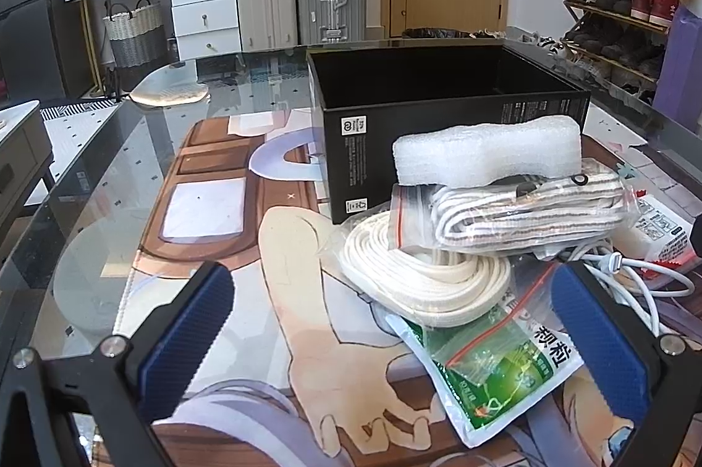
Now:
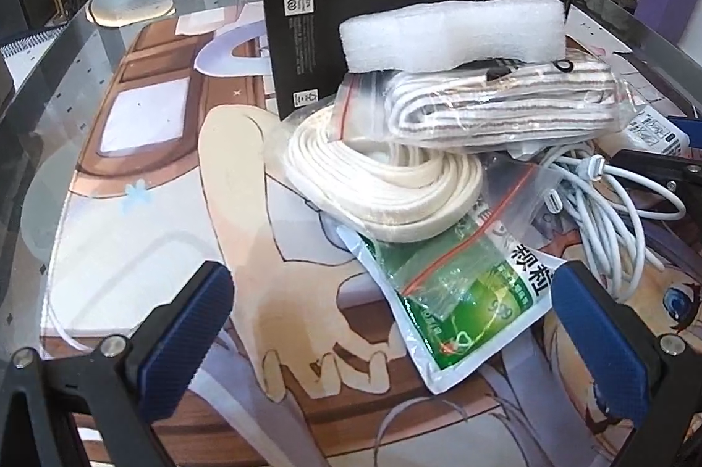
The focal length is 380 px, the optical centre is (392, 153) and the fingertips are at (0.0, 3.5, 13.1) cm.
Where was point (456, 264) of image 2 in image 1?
[488, 344]
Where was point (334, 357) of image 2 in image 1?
[383, 421]
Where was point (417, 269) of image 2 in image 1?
[456, 348]
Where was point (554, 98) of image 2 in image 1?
[572, 207]
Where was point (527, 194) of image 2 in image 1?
[549, 287]
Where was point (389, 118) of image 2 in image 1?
[436, 229]
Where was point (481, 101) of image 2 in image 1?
[511, 213]
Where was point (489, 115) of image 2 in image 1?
[517, 224]
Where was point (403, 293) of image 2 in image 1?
[444, 366]
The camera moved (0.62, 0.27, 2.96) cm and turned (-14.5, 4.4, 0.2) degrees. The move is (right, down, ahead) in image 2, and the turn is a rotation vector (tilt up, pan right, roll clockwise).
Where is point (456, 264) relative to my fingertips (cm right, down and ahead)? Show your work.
Match in image 1: (488, 344)
Lens distortion: too large to triangulate
Depth by eye: about 11.9 cm
Right of the camera: about 2.1 cm
Down from the camera: about 3.6 cm
Offset = (right, down, depth) - fingertips = (2.1, 3.6, 11.9) - (0.0, 3.5, 13.1) = (2.1, 0.1, -1.2) cm
Between the fingers? maybe
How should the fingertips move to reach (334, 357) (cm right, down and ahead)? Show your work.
Match in image 1: (383, 421)
Lens distortion: too large to triangulate
Depth by eye: about 11.2 cm
Right of the camera: about -2.0 cm
Down from the camera: about 6.8 cm
Offset = (right, down, depth) - fingertips = (-2.0, 6.8, 11.2) - (0.0, 3.5, 13.1) = (-2.0, 3.3, -1.9) cm
Between the fingers? no
